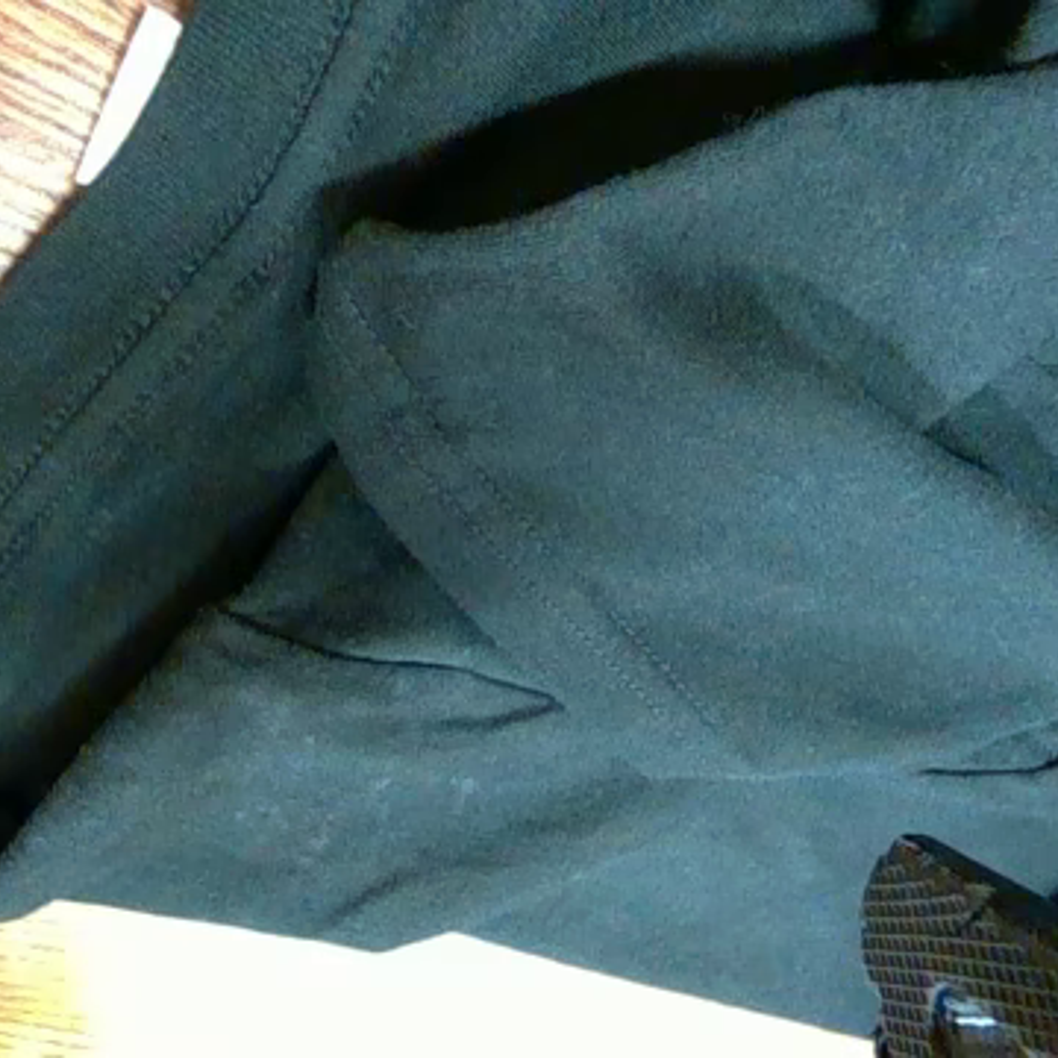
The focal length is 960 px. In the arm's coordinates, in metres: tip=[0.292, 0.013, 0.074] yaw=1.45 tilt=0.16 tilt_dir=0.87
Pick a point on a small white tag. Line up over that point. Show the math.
Small white tag: pixel (145, 74)
Spot straight below the gripper: (358, 505)
Error right in the image ≈ -0.027 m
Error up in the image ≈ 0.064 m
Image right, in the arm's axes = (cos(yaw), sin(yaw)) = (cos(1.45), sin(1.45)) = (0.121, 0.993)
Image up, in the arm's axes = (-sin(yaw), cos(yaw)) = (-0.993, 0.121)
Move = error right × image right + error up × image up = -0.027 × (0.121, 0.993) + 0.064 × (-0.993, 0.121) = (-0.067, -0.019) m
Goal = tip + move = (0.292, 0.013) + (-0.067, -0.019) = (0.225, -0.006) m
Distance to move = √((-0.067)² + (-0.019)²) = 0.070 m
Already lined up (within 0.02 m)? 0.070 ≥ 0.02, so no
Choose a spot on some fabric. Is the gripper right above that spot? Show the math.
Fabric: pixel (615, 483)
Spot straight below the gripper: (358, 505)
Error right in the image ≈ 0.040 m
Error up in the image ≈ 0.007 m
Image right, in the arm's axes = (cos(yaw), sin(yaw)) = (cos(1.45), sin(1.45)) = (0.121, 0.993)
Image up, in the arm's axes = (-sin(yaw), cos(yaw)) = (-0.993, 0.121)
Move = error right × image right + error up × image up = 0.040 × (0.121, 0.993) + 0.007 × (-0.993, 0.121) = (-0.002, 0.041) m
Goal = tip + move = (0.292, 0.013) + (-0.002, 0.041) = (0.290, 0.054) m
Distance to move = √((-0.002)² + 0.041²) = 0.041 m
Lined up (within 0.02 m)? 0.041 ≥ 0.02, so no
